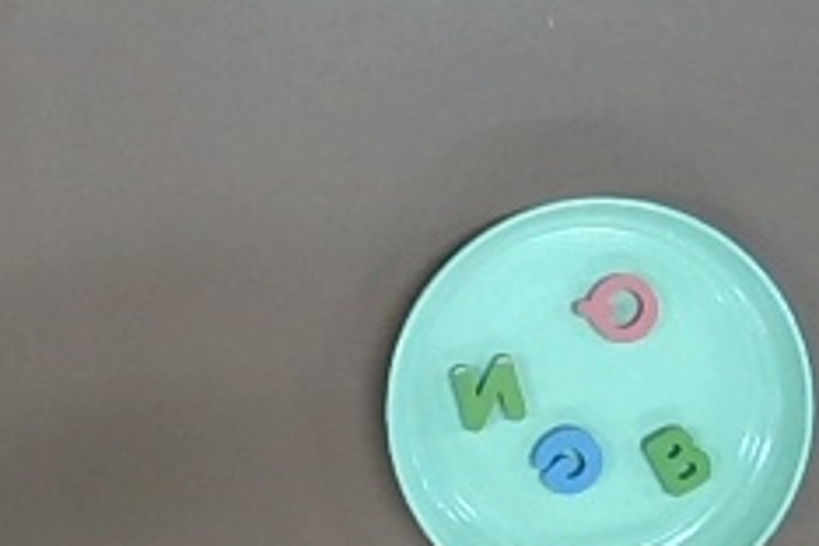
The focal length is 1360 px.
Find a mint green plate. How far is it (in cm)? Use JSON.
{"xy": [600, 386], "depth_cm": 64.7}
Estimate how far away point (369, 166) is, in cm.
64.9
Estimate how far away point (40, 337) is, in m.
0.652
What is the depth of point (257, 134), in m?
0.649
